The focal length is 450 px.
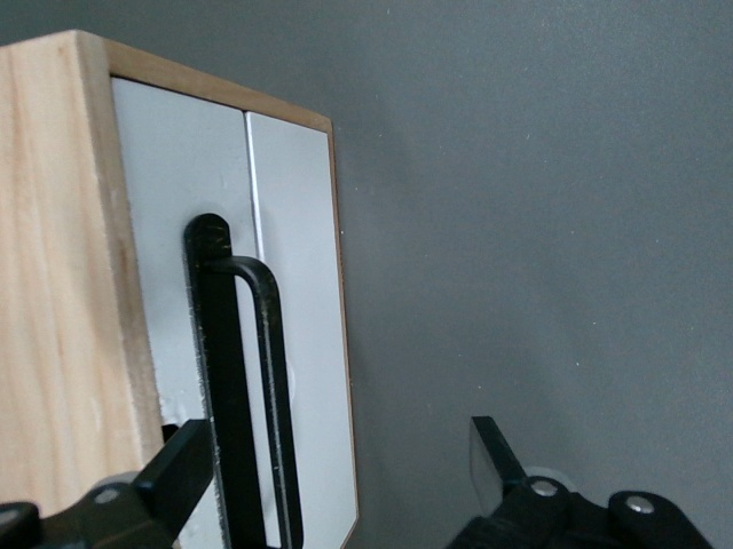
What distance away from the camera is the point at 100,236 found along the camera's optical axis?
15.9cm

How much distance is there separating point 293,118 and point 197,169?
0.106 m

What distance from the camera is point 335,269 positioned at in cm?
34.8

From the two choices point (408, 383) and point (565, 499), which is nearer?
point (565, 499)

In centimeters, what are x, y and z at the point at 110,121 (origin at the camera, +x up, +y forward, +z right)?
(5.7, 15.8, -9.3)

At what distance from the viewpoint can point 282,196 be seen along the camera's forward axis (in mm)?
271

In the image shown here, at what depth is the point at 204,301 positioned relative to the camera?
0.203 metres

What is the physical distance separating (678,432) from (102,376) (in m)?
0.348

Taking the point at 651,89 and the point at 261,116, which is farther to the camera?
the point at 651,89

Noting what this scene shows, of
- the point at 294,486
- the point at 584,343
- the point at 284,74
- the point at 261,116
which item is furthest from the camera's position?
the point at 284,74

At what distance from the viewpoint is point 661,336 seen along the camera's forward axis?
0.965ft

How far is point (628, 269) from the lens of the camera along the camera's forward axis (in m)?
0.293

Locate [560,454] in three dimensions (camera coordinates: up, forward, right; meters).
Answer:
(-0.132, 0.331, 0.143)

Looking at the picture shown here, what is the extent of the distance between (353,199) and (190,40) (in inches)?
7.72

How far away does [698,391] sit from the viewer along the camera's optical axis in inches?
11.53

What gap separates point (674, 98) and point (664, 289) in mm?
119

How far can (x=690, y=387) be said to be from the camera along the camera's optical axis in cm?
29.4

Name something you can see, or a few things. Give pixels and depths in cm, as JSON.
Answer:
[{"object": "black handle", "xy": [235, 388], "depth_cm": 22.2}]
